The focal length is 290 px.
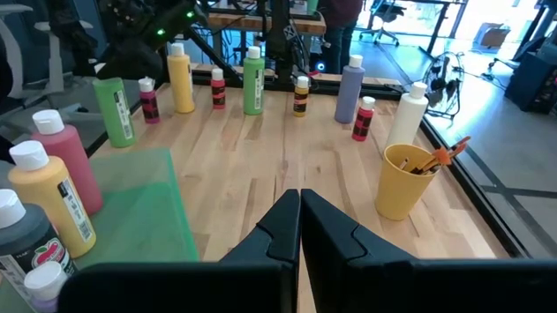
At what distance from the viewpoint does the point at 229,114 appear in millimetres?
729

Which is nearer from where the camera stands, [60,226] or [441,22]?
[60,226]

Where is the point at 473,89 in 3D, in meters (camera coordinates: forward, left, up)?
(3.309, -2.264, 0.778)

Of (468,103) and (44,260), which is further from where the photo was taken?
(468,103)

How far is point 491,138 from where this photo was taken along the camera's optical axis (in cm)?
240.4

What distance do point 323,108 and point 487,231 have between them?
46.9cm

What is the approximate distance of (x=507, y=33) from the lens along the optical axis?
3.840m

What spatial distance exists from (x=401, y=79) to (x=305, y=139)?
118.52 inches

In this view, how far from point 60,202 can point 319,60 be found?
6.861 ft

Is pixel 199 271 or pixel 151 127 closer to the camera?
pixel 199 271

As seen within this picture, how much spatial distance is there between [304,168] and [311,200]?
475 mm

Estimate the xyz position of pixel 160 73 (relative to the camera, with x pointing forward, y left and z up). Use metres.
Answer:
(0.475, 0.197, 0.138)

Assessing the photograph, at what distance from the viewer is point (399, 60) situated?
3.871 m

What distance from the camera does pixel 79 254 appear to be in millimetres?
376

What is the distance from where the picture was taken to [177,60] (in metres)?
0.640

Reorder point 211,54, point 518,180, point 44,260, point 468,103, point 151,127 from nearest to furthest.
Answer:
point 44,260 → point 151,127 → point 211,54 → point 518,180 → point 468,103

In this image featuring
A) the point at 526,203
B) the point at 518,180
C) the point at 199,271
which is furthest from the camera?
the point at 518,180

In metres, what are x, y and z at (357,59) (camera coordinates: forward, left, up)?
(0.642, -0.178, 0.217)

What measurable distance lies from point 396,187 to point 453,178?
0.224m

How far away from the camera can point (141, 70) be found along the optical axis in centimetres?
45.8

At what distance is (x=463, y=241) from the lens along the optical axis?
44.3 centimetres

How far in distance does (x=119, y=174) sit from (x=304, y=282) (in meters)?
0.349

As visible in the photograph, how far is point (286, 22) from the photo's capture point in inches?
29.18
